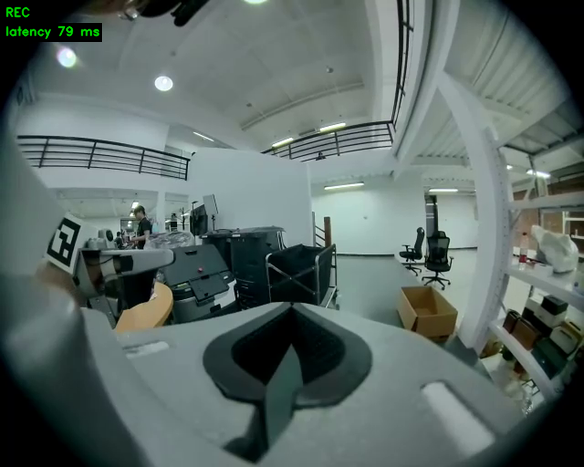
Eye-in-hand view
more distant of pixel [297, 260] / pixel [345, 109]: pixel [345, 109]
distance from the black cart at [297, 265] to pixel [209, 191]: 2.83 m
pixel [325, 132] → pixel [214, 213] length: 3.52 m
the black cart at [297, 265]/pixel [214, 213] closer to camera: the black cart at [297, 265]
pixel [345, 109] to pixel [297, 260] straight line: 6.41 m
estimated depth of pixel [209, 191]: 2.79 m
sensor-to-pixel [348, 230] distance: 4.29 m
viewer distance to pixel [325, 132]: 3.27 m
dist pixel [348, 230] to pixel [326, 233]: 1.33 m
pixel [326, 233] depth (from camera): 3.37 m
